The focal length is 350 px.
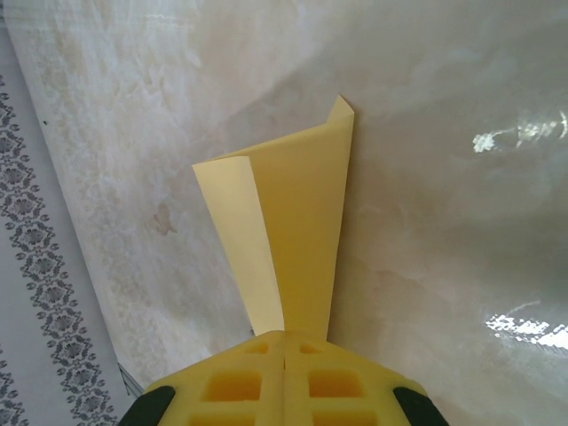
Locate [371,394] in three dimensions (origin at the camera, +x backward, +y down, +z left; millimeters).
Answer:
(-61, 31, -15)

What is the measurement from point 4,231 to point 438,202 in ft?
2.49

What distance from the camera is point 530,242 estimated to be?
9.2 centimetres

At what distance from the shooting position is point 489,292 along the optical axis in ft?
0.34

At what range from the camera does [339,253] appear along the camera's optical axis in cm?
14.6

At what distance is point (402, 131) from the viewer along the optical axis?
111mm

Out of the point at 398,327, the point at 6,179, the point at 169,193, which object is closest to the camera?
the point at 398,327

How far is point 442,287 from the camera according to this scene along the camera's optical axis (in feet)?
0.38

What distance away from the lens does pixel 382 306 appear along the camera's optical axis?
0.447 feet

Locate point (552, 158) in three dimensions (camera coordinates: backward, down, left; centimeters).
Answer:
(-8.4, -1.4, -6.5)

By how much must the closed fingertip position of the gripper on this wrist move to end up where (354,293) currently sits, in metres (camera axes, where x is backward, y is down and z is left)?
(-0.052, -0.003, -0.029)

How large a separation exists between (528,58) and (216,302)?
0.22 metres

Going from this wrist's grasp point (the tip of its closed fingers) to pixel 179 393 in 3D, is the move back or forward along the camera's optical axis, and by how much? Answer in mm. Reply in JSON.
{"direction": "back", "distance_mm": 32}

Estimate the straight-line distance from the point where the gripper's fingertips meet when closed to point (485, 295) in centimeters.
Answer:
6.2

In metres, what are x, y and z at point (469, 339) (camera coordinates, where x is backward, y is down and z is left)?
(-0.112, 0.040, -0.060)

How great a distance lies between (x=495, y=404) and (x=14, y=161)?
790 millimetres

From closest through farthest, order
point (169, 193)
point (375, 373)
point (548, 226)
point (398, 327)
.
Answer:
point (375, 373) < point (548, 226) < point (398, 327) < point (169, 193)

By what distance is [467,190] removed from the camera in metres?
0.10

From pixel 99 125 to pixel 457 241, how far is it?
0.36 metres

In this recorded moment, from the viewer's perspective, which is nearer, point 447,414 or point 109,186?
point 447,414

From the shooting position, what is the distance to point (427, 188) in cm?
11.0

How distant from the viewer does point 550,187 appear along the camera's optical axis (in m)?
0.09

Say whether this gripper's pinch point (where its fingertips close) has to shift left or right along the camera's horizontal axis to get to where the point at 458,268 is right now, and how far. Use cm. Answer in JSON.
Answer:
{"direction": "right", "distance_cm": 5.4}

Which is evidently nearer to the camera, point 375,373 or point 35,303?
point 375,373

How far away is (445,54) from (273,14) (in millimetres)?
75

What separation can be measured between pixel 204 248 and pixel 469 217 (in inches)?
7.09

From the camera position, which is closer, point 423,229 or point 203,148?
point 423,229
